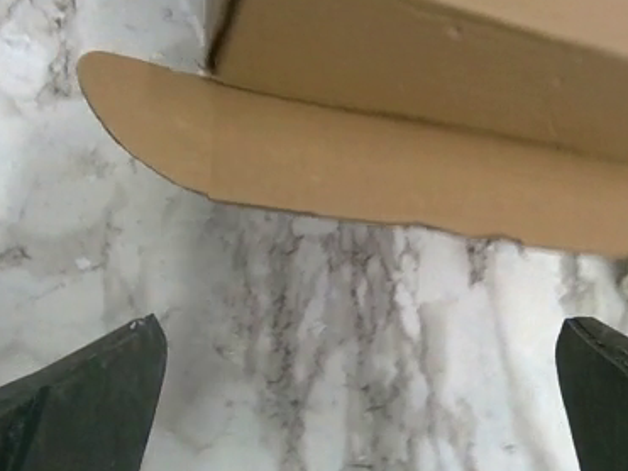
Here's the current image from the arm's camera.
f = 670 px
The range from the camera to point x=513, y=22 is 194 mm.
The depth of point x=215, y=310 is 344 mm.
The distance from the camera to point x=440, y=300 is 410 mm.
In this image, the depth of point x=60, y=239 is roughly 323 mm.
